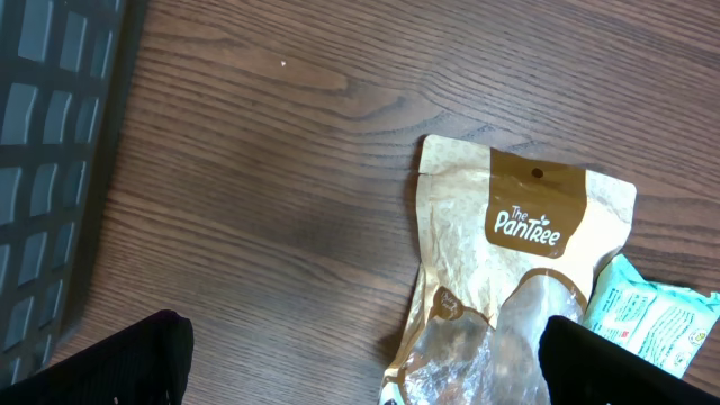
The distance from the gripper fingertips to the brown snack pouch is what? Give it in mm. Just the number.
170
